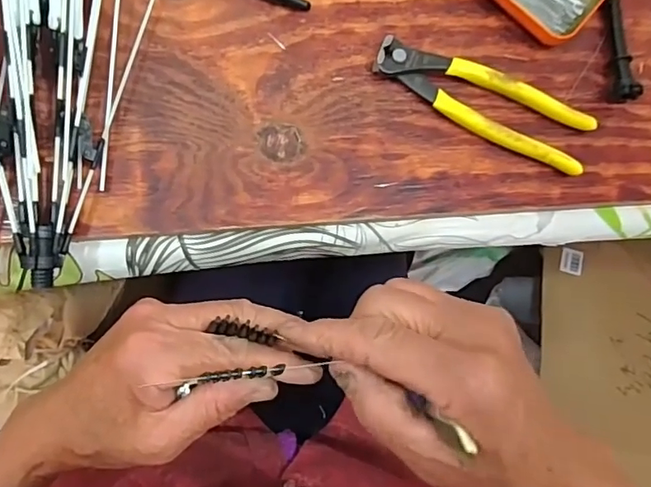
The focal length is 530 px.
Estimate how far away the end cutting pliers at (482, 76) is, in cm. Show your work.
Opposite edges: (382, 40), (596, 130)
Real span parallel to the image plane ≈ 16.5 cm
Apparent span = √((596 - 382)² + (130 - 40)²) = 232 px
Depth = focal length · real span / apparent span = 530 · 16.5 / 232 = 37.7 cm
